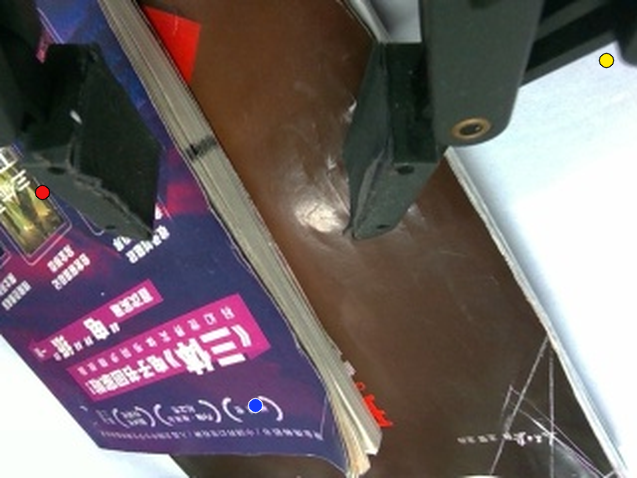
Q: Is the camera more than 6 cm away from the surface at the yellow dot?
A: yep
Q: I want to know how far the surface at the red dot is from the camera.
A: 15.8 cm
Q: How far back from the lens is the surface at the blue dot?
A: 17.3 cm
